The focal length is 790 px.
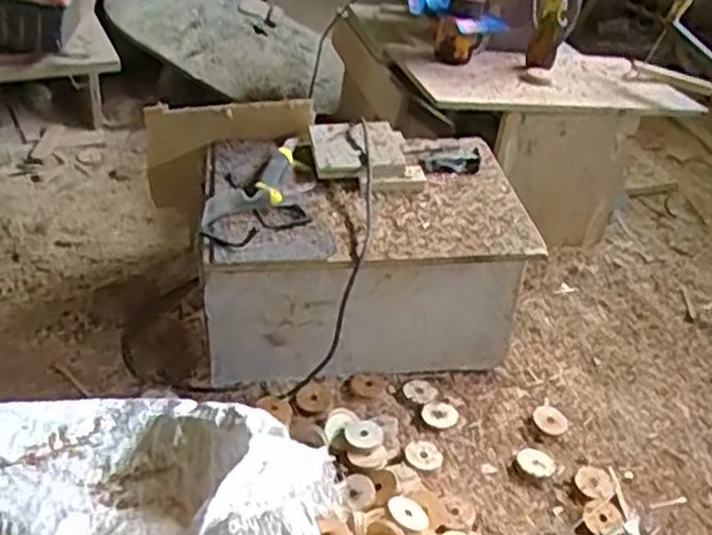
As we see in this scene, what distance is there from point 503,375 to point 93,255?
850 mm

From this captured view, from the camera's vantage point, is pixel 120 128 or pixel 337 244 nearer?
pixel 337 244

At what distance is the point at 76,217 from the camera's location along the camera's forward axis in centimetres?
174.3

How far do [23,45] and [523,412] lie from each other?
1.49 metres

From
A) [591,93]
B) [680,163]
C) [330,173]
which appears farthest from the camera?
[680,163]

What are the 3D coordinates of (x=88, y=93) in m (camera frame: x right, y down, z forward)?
(-0.714, -0.464, 2.111)

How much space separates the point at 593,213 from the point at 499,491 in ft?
2.50

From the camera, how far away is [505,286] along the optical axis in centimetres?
119.9

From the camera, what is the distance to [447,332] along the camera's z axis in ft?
4.11

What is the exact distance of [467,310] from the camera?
1225mm

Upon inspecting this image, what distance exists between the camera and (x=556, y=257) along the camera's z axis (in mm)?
1640

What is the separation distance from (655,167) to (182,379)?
1.40m

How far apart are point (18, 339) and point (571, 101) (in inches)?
43.10

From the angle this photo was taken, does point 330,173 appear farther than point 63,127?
No

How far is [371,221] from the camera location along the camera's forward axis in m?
1.14

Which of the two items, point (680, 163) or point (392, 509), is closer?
point (392, 509)

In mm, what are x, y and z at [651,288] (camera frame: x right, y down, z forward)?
(593, 43, 1591)

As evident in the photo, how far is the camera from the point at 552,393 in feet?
4.23

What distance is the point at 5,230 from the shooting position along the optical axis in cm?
167.3

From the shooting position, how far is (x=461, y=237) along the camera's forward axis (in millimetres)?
1129

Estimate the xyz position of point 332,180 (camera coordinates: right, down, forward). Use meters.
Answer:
(-0.036, -0.136, 1.236)

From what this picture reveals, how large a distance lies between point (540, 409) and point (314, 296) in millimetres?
395

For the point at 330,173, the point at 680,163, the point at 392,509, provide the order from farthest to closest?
the point at 680,163 → the point at 330,173 → the point at 392,509
